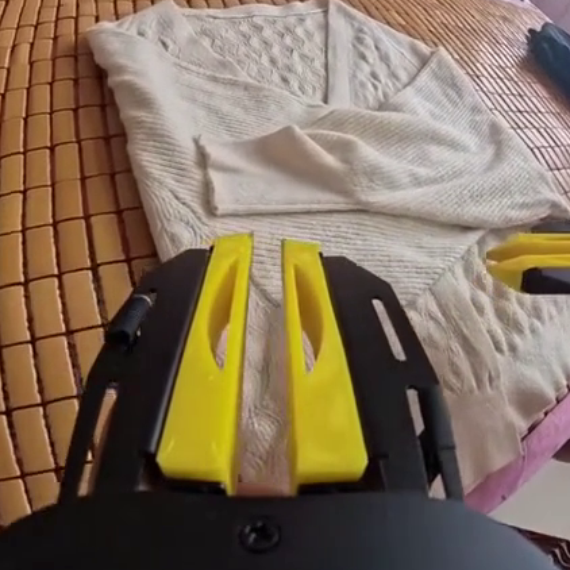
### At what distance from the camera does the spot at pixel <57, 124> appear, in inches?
I'd estimate 11.7 inches.

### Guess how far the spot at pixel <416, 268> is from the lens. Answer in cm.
Looks like 32.8 centimetres.

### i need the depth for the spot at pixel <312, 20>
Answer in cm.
About 47.2 centimetres.

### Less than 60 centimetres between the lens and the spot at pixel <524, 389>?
Yes.

